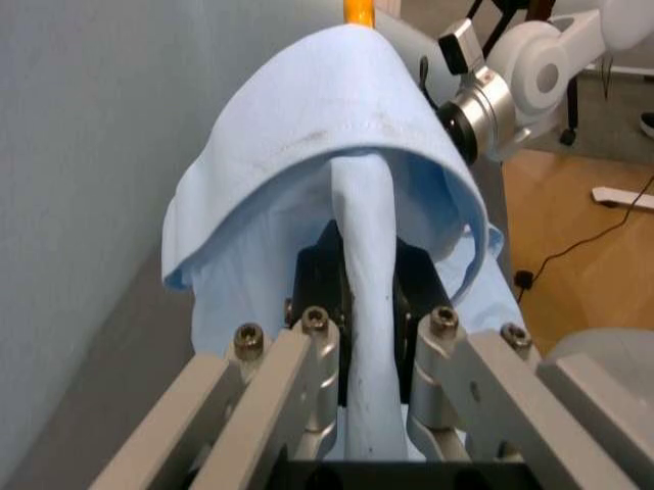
From the camera's viewpoint, is the spot at pixel (x=518, y=225) closer in than the spot at pixel (x=174, y=175)? (Y/N)
=> N
I want to know how far the spot at pixel (x=300, y=29) is from the camera.
=> 65.0 cm from the camera.
Need depth of the spot at pixel (x=140, y=271) from the camera.
=> Around 57.8 cm.
how far apart the spot at pixel (x=89, y=427) and the spot at pixel (x=140, y=271)
=> I'd say 20.4 cm.
Estimate the distance between the camera and the spot at pixel (x=575, y=241).
=> Estimated at 108.6 cm.
What is the depth value of the spot at pixel (x=89, y=427)?
=> About 44.0 cm from the camera.
Could you tell me how far apart the spot at pixel (x=575, y=241) and the spot at pixel (x=174, y=175) really are?
=> About 121.5 cm.
What depth does the camera see the spot at pixel (x=58, y=46) at?
=> Maybe 40.8 cm.
